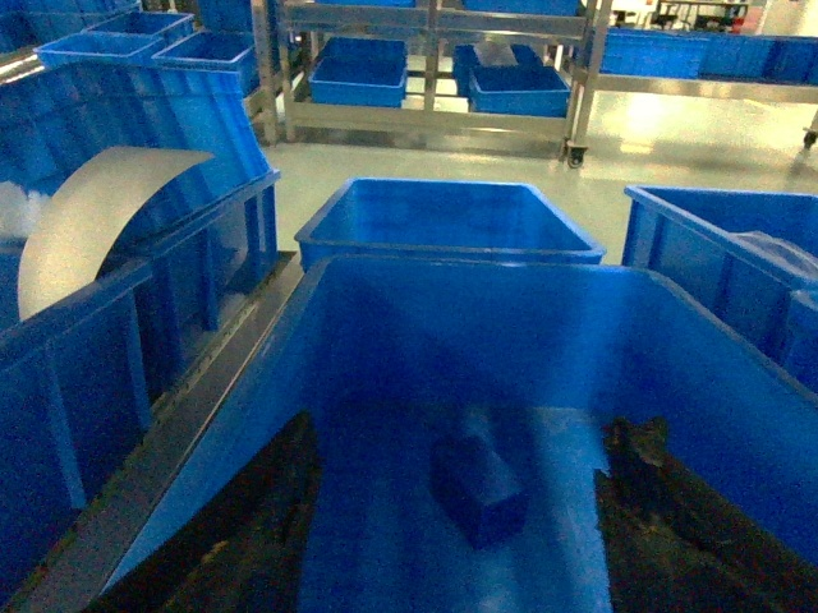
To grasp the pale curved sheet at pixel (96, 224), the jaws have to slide left.
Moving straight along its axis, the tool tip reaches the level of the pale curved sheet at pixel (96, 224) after 32 cm.
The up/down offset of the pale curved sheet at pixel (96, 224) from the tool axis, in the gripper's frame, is 7 cm down.
